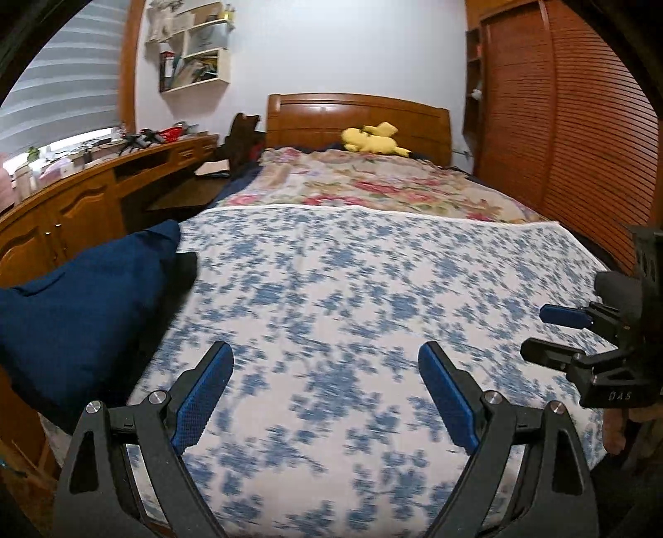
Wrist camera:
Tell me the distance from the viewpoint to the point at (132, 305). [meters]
0.23
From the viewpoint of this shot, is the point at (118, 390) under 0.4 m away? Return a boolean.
true
